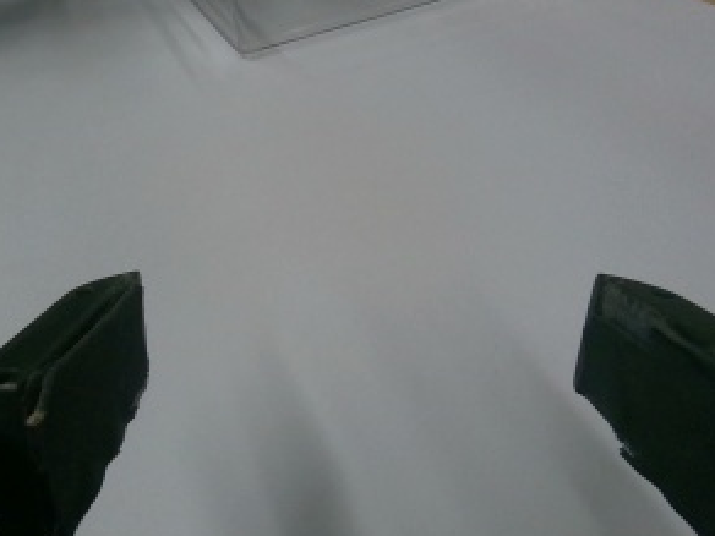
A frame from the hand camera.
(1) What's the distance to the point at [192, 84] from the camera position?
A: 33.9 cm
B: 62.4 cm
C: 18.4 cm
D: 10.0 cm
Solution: A
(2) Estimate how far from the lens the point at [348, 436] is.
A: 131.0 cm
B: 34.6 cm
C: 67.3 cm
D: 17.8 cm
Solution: D
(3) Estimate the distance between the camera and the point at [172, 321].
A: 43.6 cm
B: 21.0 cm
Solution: B
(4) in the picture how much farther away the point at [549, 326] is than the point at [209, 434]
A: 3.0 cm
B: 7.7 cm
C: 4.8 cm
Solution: A
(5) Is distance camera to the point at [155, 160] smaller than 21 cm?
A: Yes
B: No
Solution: B
